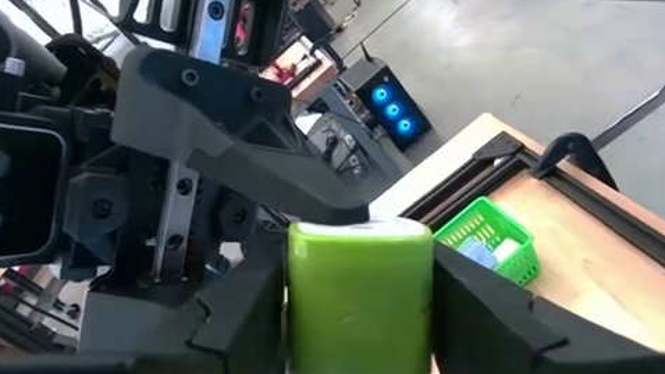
How far does the point at (x=22, y=157) lie from the point of view of this shot?

5.5 inches.

Pick the farther one: the point at (x=216, y=159) or the point at (x=498, y=52).

The point at (x=498, y=52).

depth of the point at (x=105, y=84)

9.7 inches.

Find the depth of the point at (x=249, y=166).

4.3 inches.

